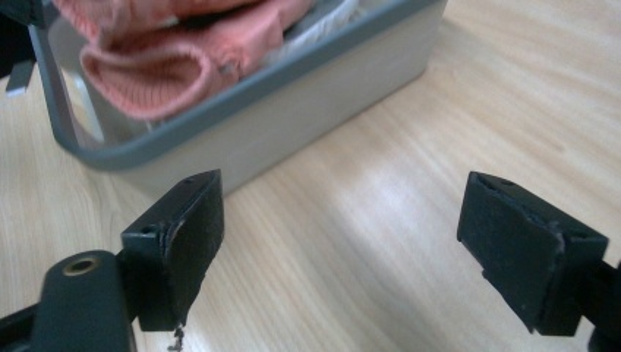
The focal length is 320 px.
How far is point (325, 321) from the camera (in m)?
0.182
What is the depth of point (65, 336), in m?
0.045
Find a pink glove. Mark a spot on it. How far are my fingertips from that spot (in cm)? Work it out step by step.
Where the fingertips would meet: pixel (335, 194), depth ≈ 11.2 cm
Pink glove: pixel (169, 69), depth ≈ 20.3 cm
Ahead = object depth - fingertip depth = 20.3 - 11.2 = 9.1 cm
Right of the fingertips ≈ -9.9 cm
Down from the fingertips ≈ -7.4 cm
Straight-line distance = sqrt(ahead^2 + right^2 + down^2) = sqrt(9.1^2 + (-9.9)^2 + (-7.4)^2) = 15.3 cm
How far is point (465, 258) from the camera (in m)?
0.189
